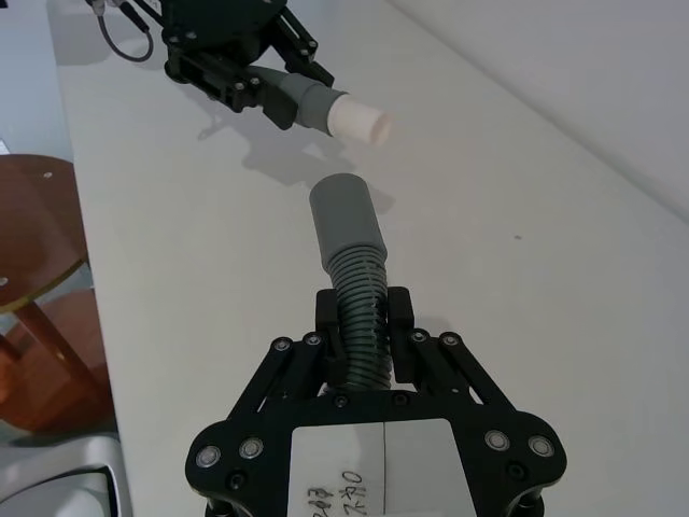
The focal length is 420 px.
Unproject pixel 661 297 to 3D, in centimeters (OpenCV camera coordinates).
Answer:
(23.8, 3.0, 31.7)

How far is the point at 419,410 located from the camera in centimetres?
11.3

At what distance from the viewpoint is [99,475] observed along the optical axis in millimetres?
574

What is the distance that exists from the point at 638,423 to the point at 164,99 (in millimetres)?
536

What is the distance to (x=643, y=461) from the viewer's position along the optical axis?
0.249 m

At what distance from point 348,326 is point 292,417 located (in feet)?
0.171

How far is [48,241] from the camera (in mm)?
656

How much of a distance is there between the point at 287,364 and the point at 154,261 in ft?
0.802

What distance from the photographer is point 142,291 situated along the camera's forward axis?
32.6 cm

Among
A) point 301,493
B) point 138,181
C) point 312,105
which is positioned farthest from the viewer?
point 138,181

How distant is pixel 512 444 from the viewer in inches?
4.09

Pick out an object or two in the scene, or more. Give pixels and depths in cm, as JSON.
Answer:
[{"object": "hose", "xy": [361, 312], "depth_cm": 16.2}, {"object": "cuff", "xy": [342, 215], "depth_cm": 18.4}]

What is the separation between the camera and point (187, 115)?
0.464 meters

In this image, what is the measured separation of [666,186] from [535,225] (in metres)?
0.148

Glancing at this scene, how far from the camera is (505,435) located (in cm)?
10.6

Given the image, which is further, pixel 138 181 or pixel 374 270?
pixel 138 181

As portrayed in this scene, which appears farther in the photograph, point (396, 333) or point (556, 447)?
point (396, 333)

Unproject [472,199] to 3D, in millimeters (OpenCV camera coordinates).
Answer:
(113, -53, 380)
